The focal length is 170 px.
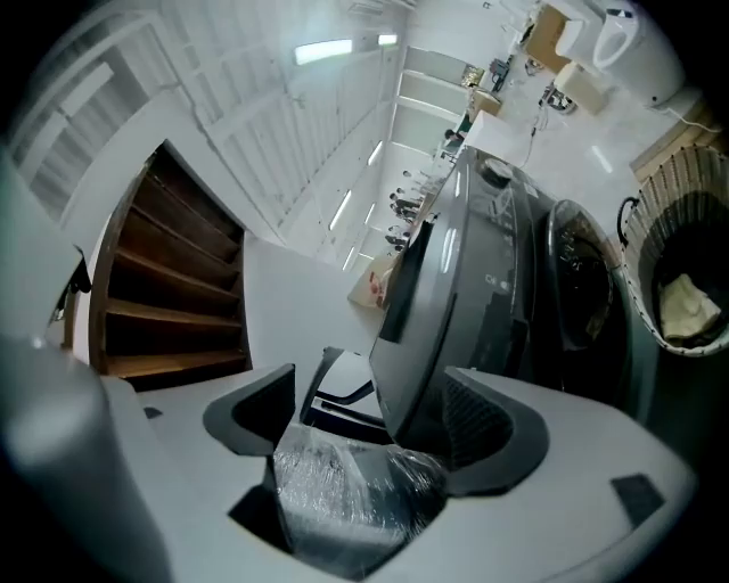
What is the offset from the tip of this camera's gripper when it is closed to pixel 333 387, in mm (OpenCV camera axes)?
(-181, 522, 802)

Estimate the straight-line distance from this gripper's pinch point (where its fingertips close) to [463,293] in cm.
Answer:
16.5

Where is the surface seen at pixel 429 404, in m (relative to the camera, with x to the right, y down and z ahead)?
(0.071, 0.128, 0.163)

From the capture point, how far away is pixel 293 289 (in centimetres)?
158.4

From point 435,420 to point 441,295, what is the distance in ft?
0.517

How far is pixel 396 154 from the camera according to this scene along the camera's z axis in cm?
519.2

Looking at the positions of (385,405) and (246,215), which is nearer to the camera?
(385,405)

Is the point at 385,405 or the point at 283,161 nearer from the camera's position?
the point at 385,405

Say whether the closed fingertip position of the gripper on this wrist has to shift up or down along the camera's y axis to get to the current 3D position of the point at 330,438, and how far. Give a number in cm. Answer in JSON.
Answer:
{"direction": "down", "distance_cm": 45.1}

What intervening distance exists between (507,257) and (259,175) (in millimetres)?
2360

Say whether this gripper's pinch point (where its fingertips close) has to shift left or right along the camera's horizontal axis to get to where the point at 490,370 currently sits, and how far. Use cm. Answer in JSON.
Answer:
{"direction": "right", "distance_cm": 15.5}

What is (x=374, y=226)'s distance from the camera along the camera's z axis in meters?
7.852

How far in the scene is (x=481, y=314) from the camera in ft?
0.616

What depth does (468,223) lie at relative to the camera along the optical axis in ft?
0.747

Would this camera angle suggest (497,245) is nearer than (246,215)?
Yes

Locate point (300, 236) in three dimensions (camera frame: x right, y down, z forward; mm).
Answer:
(-1245, -992, 3083)

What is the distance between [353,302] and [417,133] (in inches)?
246.23

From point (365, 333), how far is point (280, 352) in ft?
2.578

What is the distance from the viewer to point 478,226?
0.225m

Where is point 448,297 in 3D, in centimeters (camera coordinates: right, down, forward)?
(10.4, 1.2, 20.5)

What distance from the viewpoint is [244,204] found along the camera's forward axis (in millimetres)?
1359

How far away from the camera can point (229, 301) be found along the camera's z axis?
131.2cm

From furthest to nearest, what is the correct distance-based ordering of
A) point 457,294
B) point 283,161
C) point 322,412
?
point 283,161 > point 322,412 > point 457,294

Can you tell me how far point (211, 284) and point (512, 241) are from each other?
1829 millimetres

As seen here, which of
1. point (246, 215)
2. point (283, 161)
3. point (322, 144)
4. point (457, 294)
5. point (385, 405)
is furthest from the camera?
point (322, 144)

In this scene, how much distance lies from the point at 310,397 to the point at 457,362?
101.5 centimetres

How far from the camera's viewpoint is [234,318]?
1.386 meters
